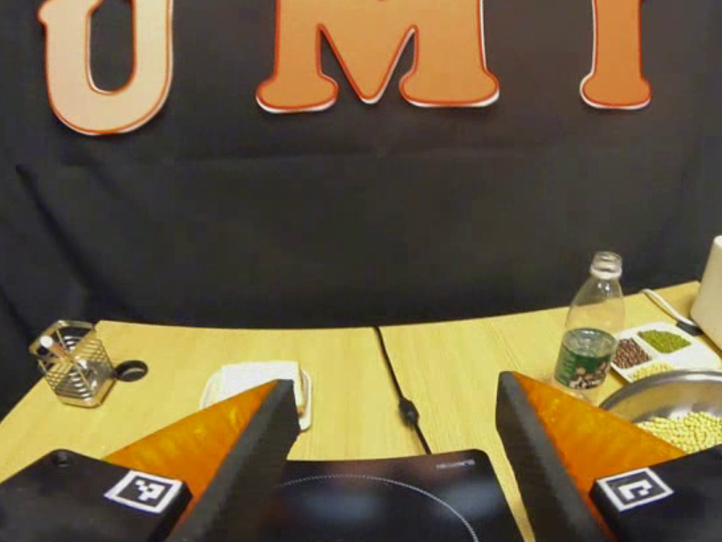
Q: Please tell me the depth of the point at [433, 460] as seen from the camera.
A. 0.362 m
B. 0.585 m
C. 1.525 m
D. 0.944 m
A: A. 0.362 m
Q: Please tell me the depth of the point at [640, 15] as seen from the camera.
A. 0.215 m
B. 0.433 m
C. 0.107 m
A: B. 0.433 m
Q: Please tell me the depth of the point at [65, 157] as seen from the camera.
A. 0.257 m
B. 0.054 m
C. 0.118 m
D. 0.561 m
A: D. 0.561 m
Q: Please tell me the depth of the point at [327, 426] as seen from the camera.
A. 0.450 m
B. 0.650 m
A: A. 0.450 m
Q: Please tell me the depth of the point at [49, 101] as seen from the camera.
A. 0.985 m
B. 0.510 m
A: B. 0.510 m
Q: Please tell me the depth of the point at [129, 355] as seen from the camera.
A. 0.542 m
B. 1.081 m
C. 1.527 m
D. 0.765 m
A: A. 0.542 m
